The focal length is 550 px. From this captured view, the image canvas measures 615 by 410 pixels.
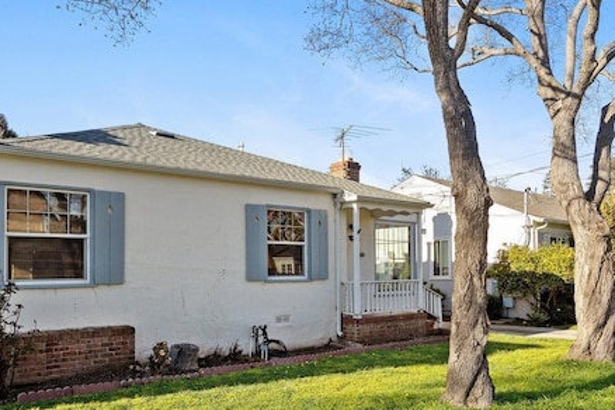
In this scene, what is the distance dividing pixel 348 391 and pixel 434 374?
165 cm

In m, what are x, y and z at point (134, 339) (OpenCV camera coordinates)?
(-2.61, 2.02, 8.16)

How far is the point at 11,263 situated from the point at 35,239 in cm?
44

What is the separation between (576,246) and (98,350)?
7.98 m

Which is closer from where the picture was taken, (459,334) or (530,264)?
(459,334)

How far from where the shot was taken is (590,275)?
927 centimetres

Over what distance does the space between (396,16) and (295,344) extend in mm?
6799

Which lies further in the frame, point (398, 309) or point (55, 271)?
point (398, 309)

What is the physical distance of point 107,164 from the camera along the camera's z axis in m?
8.11

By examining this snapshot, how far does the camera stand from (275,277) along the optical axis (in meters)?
10.3

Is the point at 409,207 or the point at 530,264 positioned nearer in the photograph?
the point at 409,207

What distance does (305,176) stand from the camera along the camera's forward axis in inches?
457

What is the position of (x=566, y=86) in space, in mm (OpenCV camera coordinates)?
(4598, -2104, 10131)

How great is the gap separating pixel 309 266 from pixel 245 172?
2.27 metres

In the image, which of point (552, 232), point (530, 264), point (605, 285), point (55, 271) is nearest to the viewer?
point (55, 271)

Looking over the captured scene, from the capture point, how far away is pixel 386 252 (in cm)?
1392

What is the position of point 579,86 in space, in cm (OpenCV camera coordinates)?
(467, -204, 982)

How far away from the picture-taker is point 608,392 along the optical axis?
6.73 metres

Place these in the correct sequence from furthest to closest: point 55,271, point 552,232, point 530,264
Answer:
1. point 552,232
2. point 530,264
3. point 55,271

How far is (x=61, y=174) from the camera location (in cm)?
779

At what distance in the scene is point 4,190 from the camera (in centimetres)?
726

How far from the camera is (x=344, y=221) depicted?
38.8 ft

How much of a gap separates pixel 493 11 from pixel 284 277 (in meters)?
7.13
